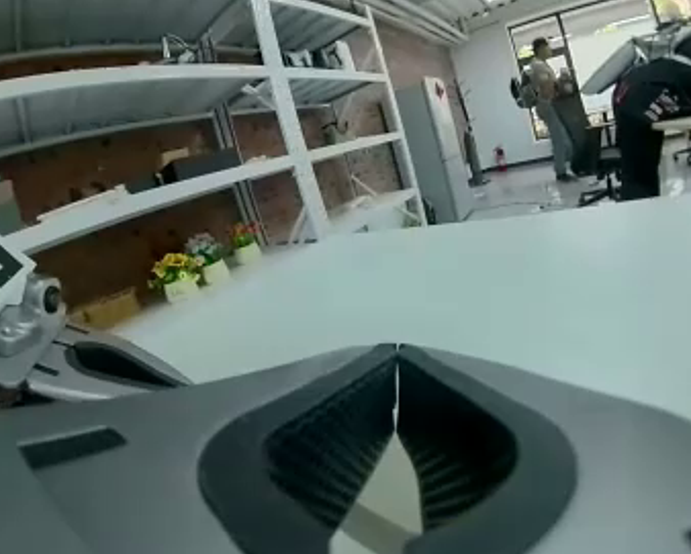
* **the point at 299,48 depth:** 1.89m.
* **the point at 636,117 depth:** 0.96m.
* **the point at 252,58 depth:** 1.73m.
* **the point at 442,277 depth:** 0.39m.
